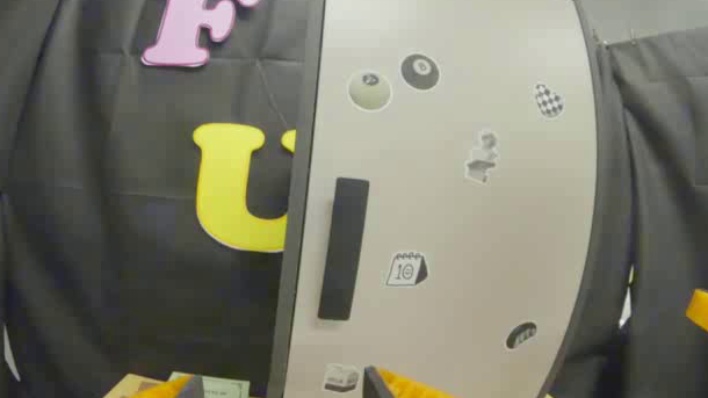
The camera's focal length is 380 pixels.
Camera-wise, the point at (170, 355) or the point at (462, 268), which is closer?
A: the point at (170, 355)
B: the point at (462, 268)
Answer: B
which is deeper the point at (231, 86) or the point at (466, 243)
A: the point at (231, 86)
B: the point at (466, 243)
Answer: A
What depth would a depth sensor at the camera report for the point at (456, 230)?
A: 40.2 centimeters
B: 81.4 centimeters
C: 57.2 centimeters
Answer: A
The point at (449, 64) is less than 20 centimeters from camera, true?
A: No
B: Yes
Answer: A
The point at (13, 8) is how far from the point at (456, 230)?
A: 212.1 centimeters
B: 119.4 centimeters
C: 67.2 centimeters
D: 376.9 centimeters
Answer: B
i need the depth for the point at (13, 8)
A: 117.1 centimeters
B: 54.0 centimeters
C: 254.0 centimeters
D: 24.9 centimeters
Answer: B
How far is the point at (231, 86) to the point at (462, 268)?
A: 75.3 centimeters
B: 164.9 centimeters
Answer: A
